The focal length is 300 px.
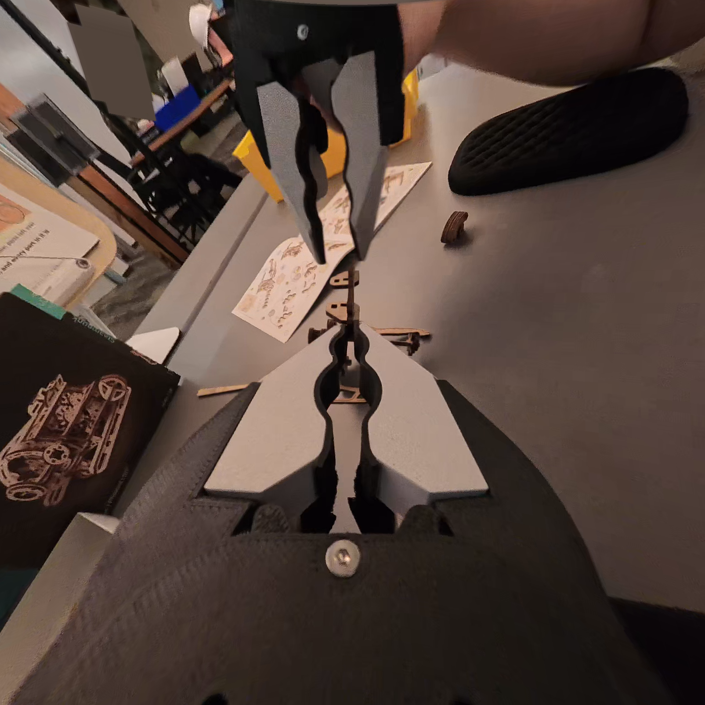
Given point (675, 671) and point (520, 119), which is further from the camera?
point (520, 119)

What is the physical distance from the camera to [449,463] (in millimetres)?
70

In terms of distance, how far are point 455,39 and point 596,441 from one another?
30.1 centimetres

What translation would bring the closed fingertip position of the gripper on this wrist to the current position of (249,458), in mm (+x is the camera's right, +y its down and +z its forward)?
(-25, 40, -81)

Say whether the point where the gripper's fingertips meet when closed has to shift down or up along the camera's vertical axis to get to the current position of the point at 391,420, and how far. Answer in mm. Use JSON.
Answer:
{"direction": "down", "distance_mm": 33}

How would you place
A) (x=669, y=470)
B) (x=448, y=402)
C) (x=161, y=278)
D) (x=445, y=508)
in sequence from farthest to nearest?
(x=161, y=278)
(x=669, y=470)
(x=448, y=402)
(x=445, y=508)

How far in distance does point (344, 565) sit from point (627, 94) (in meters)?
0.41

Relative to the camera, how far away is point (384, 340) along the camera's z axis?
0.385 feet

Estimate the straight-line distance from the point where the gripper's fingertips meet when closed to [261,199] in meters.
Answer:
0.59

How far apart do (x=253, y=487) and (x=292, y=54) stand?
0.21 m

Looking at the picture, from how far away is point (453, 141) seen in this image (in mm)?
392

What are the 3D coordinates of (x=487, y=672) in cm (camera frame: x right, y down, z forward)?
(1.8, 4.2, 3.9)

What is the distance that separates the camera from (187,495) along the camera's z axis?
6.4cm

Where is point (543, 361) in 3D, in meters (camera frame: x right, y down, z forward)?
(0.121, 0.006, 0.188)

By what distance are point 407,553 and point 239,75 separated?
0.24 meters

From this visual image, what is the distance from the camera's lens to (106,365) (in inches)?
11.85

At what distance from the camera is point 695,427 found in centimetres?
14.0

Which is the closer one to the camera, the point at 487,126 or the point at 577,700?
the point at 577,700

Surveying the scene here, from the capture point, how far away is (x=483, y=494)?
0.211 feet

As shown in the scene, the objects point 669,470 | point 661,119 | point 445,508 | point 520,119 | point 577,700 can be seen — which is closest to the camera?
point 577,700

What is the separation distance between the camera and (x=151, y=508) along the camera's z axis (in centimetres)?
6.2

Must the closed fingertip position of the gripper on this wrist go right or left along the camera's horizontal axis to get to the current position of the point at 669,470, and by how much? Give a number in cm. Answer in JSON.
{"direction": "right", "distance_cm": 14.7}

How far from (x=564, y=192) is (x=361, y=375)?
0.28 metres

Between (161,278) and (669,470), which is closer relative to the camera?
(669,470)

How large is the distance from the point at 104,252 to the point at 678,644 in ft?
1.79

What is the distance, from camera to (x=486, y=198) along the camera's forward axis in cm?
30.0

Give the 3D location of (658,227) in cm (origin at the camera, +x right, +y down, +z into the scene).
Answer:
(20.9, -8.5, 20.2)
